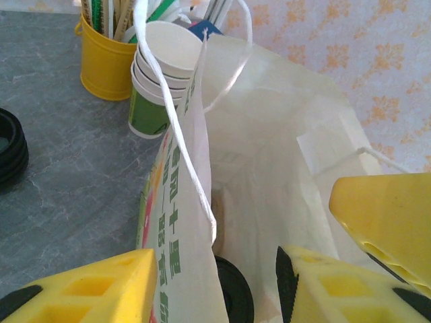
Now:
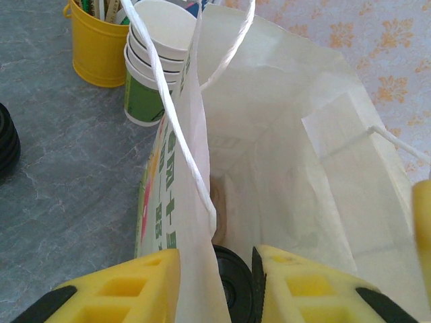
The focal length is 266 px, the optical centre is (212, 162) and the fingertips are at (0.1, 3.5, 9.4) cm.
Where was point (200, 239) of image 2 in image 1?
[201, 247]
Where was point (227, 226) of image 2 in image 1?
[225, 237]
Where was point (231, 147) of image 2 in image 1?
[231, 161]
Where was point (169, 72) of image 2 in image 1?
[174, 89]
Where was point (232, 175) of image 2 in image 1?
[230, 188]
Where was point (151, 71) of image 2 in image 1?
[156, 89]
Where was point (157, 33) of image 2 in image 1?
[163, 53]
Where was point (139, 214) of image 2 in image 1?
[139, 224]
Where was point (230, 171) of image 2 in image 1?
[229, 184]
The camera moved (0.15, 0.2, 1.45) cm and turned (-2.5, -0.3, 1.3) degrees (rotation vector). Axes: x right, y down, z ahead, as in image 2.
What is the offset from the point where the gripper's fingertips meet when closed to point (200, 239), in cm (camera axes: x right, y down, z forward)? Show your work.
Match in image 1: (201, 247)
Lens distortion: small
Without the rotation = (201, 247) rotated by (2.5, 0.3, -1.3) degrees = (204, 235)
Parallax in x = 204 - 200 = 4 px, too small to triangulate
Estimated depth ≈ 9.4 cm
Right of the camera = (x - centre x) × depth / focal length = (200 - 212) × 9.4 / 266 = -0.4 cm
Down from the camera = (y - centre y) × depth / focal length = (239 - 162) × 9.4 / 266 = 2.7 cm
From the fingertips = (right, down, depth) - fingertips = (-0.4, 2.7, 9.4) - (0.1, 3.5, 9.4) = (-0.5, -0.8, 0.0) cm
Would the fingertips close on that exact spot? yes
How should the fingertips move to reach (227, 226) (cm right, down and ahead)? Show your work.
Match in image 1: (225, 237)
Lens distortion: small
Without the rotation = (225, 237) rotated by (2.5, 0.3, -1.3) degrees = (228, 224)
Parallax in y = 224 - 226 = -2 px, too small to triangulate
Estimated depth ≈ 35.7 cm
Right of the camera = (x - centre x) × depth / focal length = (227 - 212) × 35.7 / 266 = 2.0 cm
Down from the camera = (y - centre y) × depth / focal length = (226 - 162) × 35.7 / 266 = 8.6 cm
From the fingertips = (right, down, depth) - fingertips = (2.0, 8.6, 35.7) - (0.1, 3.5, 9.4) = (1.9, 5.1, 26.3) cm
Would the fingertips close on that exact spot? no
